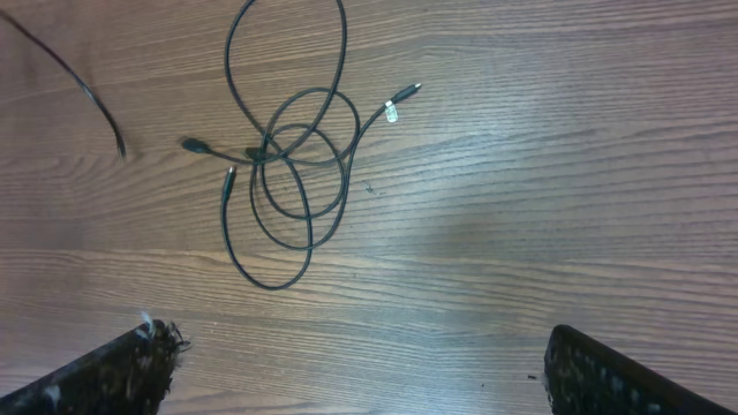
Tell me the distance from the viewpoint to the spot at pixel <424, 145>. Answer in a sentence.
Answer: The distance from the camera to the spot at pixel <424, 145> is 14.7 inches.
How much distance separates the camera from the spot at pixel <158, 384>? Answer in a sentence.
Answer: The distance from the camera to the spot at pixel <158, 384> is 3.3 inches.
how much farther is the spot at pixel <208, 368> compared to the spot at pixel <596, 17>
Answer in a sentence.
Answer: The distance from the camera to the spot at pixel <208, 368> exceeds that to the spot at pixel <596, 17> by 4.2 inches.
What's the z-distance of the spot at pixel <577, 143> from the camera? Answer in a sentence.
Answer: The spot at pixel <577, 143> is at a depth of 13.4 inches.
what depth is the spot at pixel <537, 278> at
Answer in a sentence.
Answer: From the viewpoint of this photo, the spot at pixel <537, 278> is 13.8 inches away.
